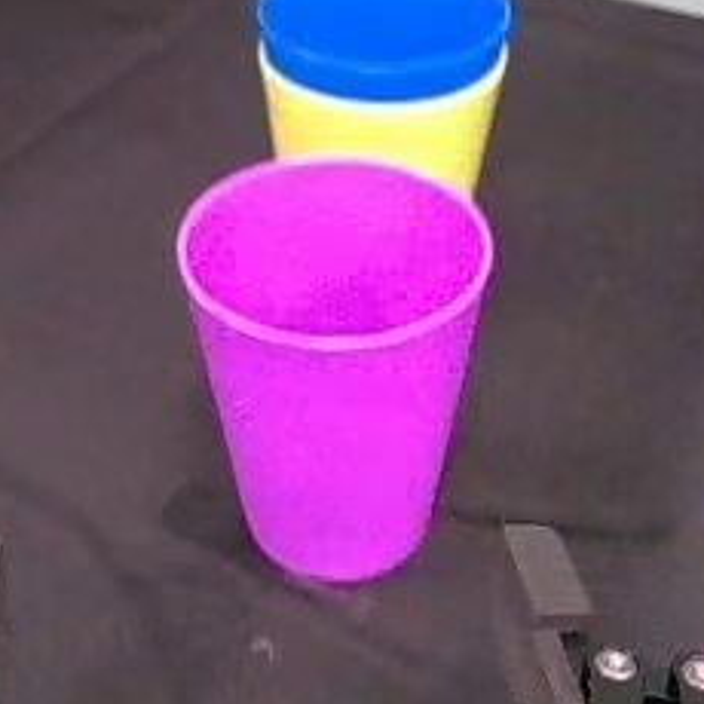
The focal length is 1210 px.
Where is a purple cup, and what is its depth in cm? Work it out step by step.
Pixel: (335, 270)
Edge pixels: (263, 545), (356, 161)
Size in pixels = sqrt((356 - 263)^2 + (545 - 161)^2) = 395 px
Real size: about 8.9 cm
Depth = focal length * real size / size in pixels = 1210 * 8.9 / 395 = 27.3 cm
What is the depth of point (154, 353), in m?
0.343
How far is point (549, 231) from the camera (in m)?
0.378
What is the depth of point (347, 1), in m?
0.332
